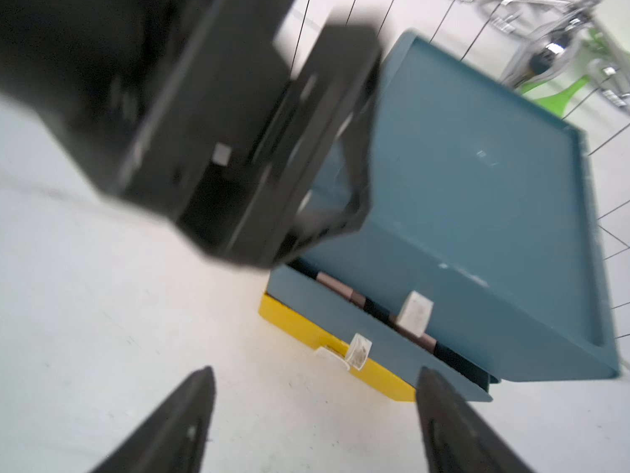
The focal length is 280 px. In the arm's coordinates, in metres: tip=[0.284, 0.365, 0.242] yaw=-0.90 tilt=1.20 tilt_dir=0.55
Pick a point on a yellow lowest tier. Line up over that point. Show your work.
Yellow lowest tier: at (308, 324)
Spot straight below the gripper: (244, 449)
Offset right in the image ≈ 0.038 m
Offset up in the image ≈ 0.088 m
Image right, in the arm's axes = (cos(yaw), sin(yaw)) = (cos(-0.90), sin(-0.90)) = (0.622, -0.783)
Image up, in the arm's axes = (-sin(yaw), cos(yaw)) = (0.783, 0.622)
Move = offset right × image right + offset up × image up = 0.038 × (0.622, -0.783) + 0.088 × (0.783, 0.622) = (0.093, 0.025) m
Goal = tip + move = (0.284, 0.365) + (0.093, 0.025) = (0.377, 0.390) m
Length of the move = √(0.093² + 0.025²) = 0.096 m
Lined up already (within 0.02 m)? 0.096 ≥ 0.02, so no
